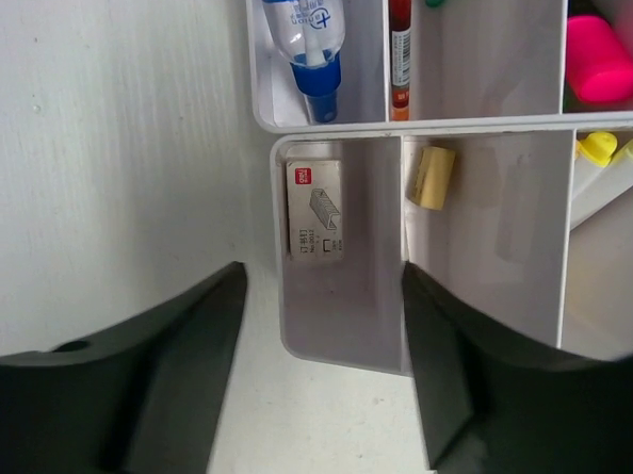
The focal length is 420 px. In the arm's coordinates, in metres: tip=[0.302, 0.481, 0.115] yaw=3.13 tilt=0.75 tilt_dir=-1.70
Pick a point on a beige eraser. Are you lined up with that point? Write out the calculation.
Beige eraser: at (437, 162)
Where the gripper would land if lowered vertically: (314, 234)
Error right in the image ≈ 0.064 m
Error up in the image ≈ 0.040 m
Image right, in the arm's axes = (cos(yaw), sin(yaw)) = (cos(3.13), sin(3.13)) = (-1.000, 0.012)
Image up, in the arm's axes = (-sin(yaw), cos(yaw)) = (-0.012, -1.000)
Move = error right × image right + error up × image up = 0.064 × (-1.000, 0.012) + 0.040 × (-0.012, -1.000) = (-0.064, -0.039) m
Target = tip + move = (0.302, 0.481) + (-0.064, -0.039) = (0.238, 0.442) m
Length of the move = √((-0.064)² + (-0.039)²) = 0.075 m
Lined up (within 0.02 m)? 0.075 ≥ 0.02, so no
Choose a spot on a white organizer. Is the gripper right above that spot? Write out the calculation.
White organizer: at (486, 96)
Where the gripper would land if lowered vertically: (314, 234)
Error right in the image ≈ 0.069 m
Error up in the image ≈ 0.067 m
Image right, in the arm's axes = (cos(yaw), sin(yaw)) = (cos(3.13), sin(3.13)) = (-1.000, 0.012)
Image up, in the arm's axes = (-sin(yaw), cos(yaw)) = (-0.012, -1.000)
Move = error right × image right + error up × image up = 0.069 × (-1.000, 0.012) + 0.067 × (-0.012, -1.000) = (-0.070, -0.066) m
Target = tip + move = (0.302, 0.481) + (-0.070, -0.066) = (0.232, 0.415) m
Length of the move = √((-0.070)² + (-0.066)²) = 0.096 m
Lined up (within 0.02 m)? 0.096 ≥ 0.02, so no
